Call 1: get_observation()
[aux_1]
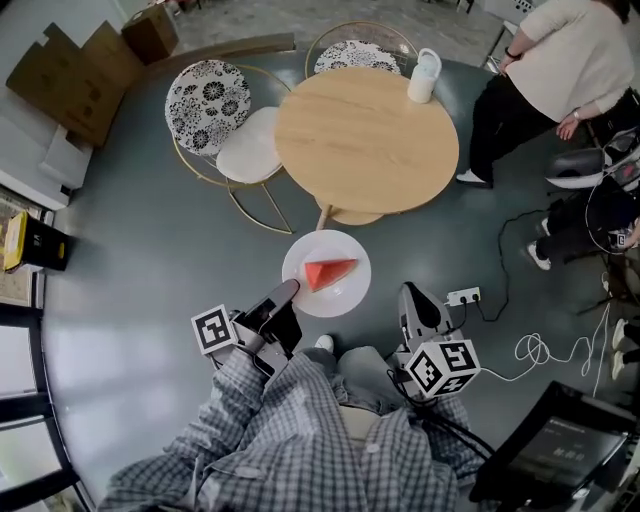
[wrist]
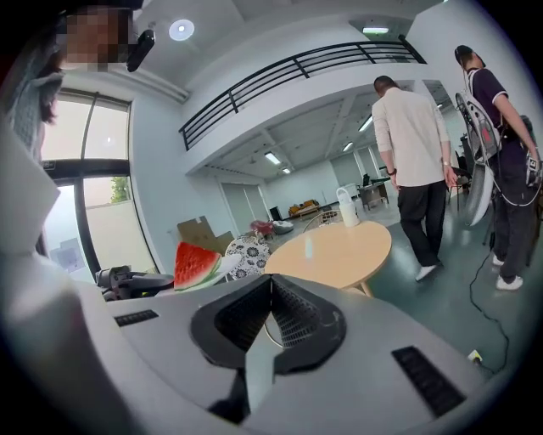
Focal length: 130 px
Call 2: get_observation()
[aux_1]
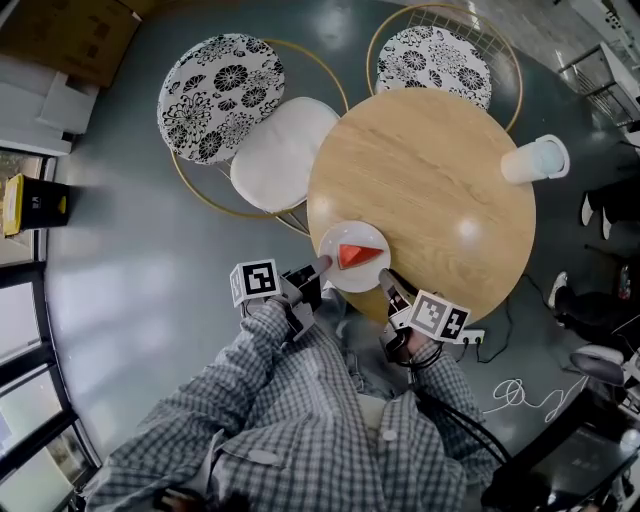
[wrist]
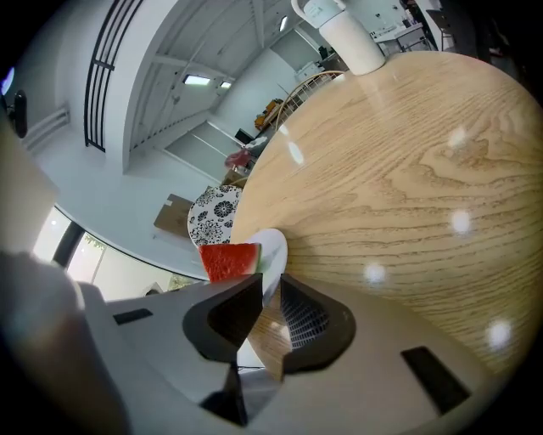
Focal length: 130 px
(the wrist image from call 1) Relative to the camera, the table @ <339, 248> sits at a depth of forty-seven centimetres.
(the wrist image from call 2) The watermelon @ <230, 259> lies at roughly fourteen centimetres from the camera.
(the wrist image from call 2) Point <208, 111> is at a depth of four hundred fifteen centimetres.
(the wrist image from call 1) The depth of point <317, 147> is four hundred twenty-one centimetres.
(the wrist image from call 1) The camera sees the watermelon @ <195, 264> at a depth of sixteen centimetres.
